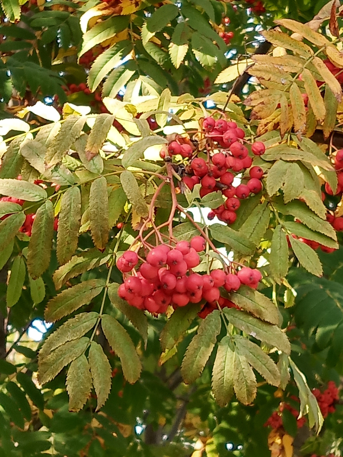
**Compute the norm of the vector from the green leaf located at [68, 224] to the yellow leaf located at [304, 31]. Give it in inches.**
about 9.6 inches

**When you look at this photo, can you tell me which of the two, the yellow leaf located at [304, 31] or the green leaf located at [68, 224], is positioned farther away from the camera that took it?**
the yellow leaf

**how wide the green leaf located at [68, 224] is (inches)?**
about 0.5 inches

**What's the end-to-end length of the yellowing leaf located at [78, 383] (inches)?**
about 1.4 inches

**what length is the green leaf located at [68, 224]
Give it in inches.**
about 2.0 inches

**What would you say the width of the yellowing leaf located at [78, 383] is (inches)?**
about 0.6 inches

